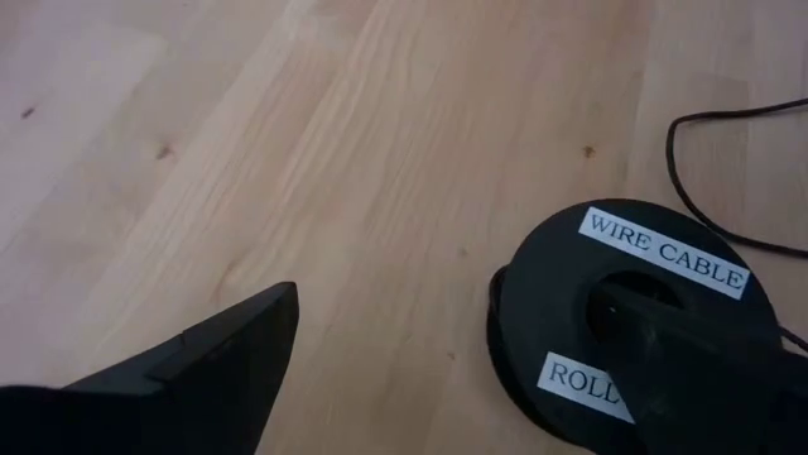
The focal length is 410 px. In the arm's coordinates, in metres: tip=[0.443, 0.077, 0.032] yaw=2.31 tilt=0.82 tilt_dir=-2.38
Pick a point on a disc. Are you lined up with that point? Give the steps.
Disc: pixel (546, 300)
Spot straight below the gripper: (440, 327)
Gap right in the picture: about 0.025 m
Gap up in the picture: about -0.002 m
Picture right, in the arm's axes = (cos(yaw), sin(yaw)) = (cos(2.31), sin(2.31)) = (-0.674, 0.739)
Picture up, in the arm's axes = (-sin(yaw), cos(yaw)) = (-0.739, -0.674)
Move = gap right * picture right + gap up * picture up = 0.025 * (-0.674, 0.739) + (-0.002) * (-0.739, -0.674) = (-0.015, 0.020) m
New position = tip + move = (0.443, 0.077) + (-0.015, 0.020) = (0.428, 0.097) m
Distance to move = sqrt((-0.015)^2 + 0.020^2) = 0.025 m
Lined up (within 0.02 m)? 0.025 >= 0.02, so no
